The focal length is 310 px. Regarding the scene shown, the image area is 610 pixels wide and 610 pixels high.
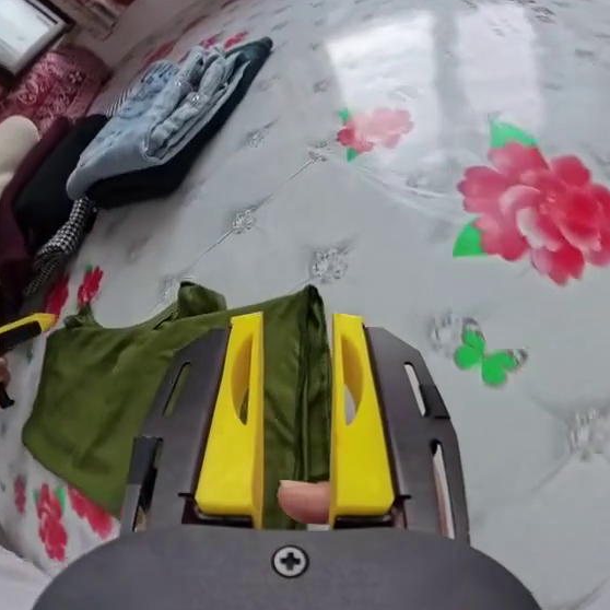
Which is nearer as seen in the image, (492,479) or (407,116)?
(492,479)

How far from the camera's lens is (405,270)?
22.1cm

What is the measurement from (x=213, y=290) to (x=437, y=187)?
22.2 centimetres

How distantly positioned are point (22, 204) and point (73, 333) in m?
0.298

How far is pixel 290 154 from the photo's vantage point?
316 mm

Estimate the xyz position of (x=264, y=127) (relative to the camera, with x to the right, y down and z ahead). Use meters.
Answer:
(-0.048, -0.227, 0.356)

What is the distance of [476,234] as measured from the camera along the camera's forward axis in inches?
8.17

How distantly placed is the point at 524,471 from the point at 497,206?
0.611 feet

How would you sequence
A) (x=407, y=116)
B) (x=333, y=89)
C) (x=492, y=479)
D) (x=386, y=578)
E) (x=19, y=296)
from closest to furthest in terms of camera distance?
(x=386, y=578) < (x=492, y=479) < (x=407, y=116) < (x=333, y=89) < (x=19, y=296)

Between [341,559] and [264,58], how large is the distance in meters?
0.616

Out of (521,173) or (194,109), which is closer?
(521,173)

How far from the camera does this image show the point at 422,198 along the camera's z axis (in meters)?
0.235

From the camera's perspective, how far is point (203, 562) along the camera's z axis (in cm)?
4.0

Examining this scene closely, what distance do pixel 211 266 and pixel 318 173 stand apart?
0.465 feet

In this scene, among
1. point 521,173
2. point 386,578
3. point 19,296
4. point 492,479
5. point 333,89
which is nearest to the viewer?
point 386,578

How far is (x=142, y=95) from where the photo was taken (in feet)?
1.420

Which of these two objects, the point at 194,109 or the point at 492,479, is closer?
the point at 492,479

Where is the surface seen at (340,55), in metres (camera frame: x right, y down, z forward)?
(0.058, -0.357, 0.360)

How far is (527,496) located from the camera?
0.449 ft

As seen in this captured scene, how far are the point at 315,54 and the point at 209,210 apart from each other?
307 mm

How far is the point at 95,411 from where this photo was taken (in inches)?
11.87

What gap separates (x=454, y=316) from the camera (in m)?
0.195

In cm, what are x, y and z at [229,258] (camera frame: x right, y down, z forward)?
(-7.5, -4.7, 29.6)
